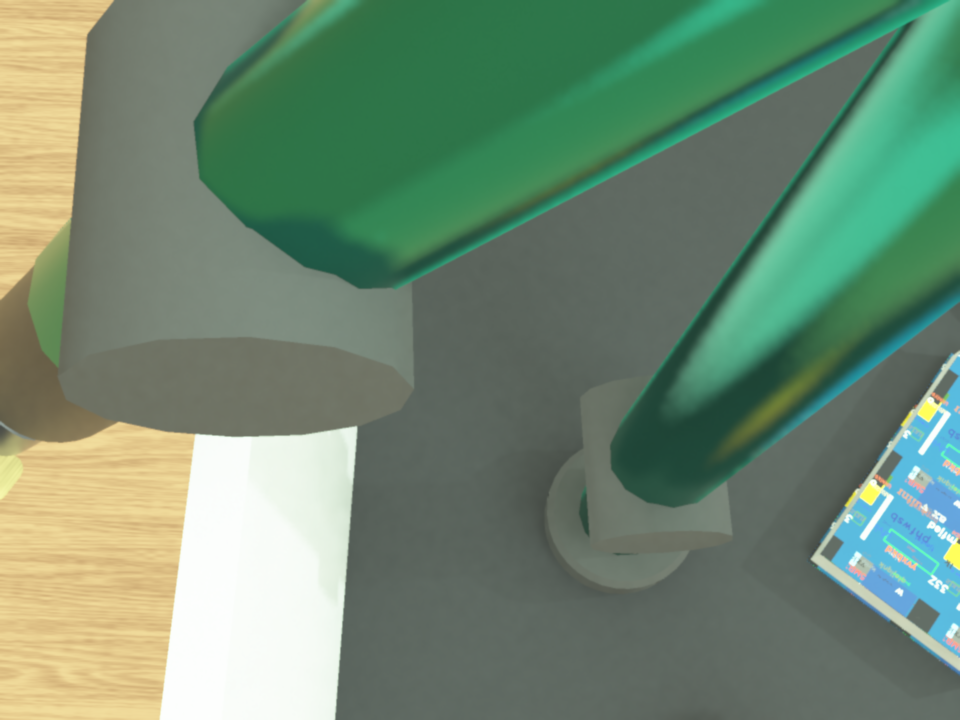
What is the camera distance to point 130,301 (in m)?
0.199

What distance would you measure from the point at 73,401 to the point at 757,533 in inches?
21.86

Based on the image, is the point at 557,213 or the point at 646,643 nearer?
the point at 646,643

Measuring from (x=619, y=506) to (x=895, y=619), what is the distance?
0.262m

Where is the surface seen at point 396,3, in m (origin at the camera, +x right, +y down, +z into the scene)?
(-0.013, -0.055, 0.170)

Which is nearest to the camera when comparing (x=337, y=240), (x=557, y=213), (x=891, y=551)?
(x=337, y=240)

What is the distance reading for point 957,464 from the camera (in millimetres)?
691

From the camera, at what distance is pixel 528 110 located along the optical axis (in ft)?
0.541

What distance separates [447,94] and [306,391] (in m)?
0.081

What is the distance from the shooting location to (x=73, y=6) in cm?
176.4

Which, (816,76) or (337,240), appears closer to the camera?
(337,240)

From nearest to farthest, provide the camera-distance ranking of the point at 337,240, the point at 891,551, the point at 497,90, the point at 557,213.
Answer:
the point at 497,90, the point at 337,240, the point at 891,551, the point at 557,213

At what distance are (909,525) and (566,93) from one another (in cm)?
59.3

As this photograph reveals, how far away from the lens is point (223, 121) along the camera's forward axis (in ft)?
0.655

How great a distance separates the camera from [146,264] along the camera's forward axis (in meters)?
0.199

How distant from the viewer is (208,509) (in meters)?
0.384

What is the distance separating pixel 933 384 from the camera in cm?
73.4

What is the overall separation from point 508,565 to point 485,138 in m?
0.552

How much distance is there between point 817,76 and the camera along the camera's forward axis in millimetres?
812

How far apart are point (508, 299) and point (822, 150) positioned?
1.617 feet

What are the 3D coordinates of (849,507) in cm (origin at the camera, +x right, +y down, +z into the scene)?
(23.5, 9.4, 70.2)

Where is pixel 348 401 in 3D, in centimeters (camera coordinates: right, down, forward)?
(-2.8, 0.9, 23.4)

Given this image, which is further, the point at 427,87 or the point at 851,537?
the point at 851,537
